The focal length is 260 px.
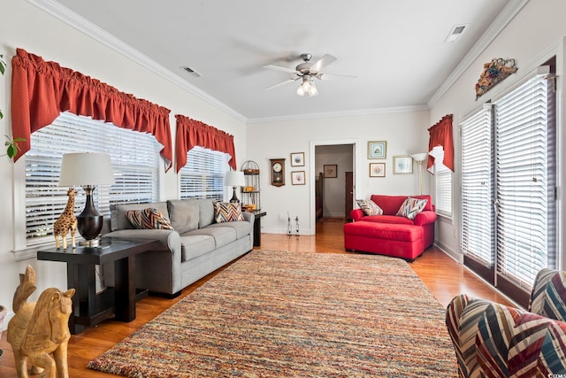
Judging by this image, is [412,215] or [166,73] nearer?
[166,73]

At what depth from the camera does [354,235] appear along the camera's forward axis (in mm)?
4328

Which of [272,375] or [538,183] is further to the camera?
[538,183]

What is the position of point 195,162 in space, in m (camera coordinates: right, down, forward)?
(-1.54, -0.47, 4.64)

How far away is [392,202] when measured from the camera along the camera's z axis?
16.4 feet

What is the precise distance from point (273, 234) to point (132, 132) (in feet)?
12.4

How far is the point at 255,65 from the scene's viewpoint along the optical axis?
351 centimetres

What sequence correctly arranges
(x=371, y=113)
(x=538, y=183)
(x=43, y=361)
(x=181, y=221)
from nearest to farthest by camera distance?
(x=43, y=361)
(x=538, y=183)
(x=181, y=221)
(x=371, y=113)

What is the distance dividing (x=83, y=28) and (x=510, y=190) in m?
4.39

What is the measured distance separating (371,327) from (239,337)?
100 cm

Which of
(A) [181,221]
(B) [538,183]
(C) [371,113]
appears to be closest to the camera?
(B) [538,183]

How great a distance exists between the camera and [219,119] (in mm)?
5266

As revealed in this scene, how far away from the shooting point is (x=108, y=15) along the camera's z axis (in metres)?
2.46

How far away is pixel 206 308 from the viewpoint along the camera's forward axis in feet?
7.66

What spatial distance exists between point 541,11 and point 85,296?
4238mm

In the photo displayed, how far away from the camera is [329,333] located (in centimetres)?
193

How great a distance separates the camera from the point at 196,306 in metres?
2.38

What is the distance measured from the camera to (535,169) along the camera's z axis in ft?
6.95

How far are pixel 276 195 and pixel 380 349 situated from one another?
4.72 metres

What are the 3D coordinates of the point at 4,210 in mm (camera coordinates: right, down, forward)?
(-2126, 162, 2010)

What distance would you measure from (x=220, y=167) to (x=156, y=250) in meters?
2.99

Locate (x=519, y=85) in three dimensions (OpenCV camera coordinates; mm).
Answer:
(2052, -898, 2281)

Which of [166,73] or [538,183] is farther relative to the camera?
[166,73]
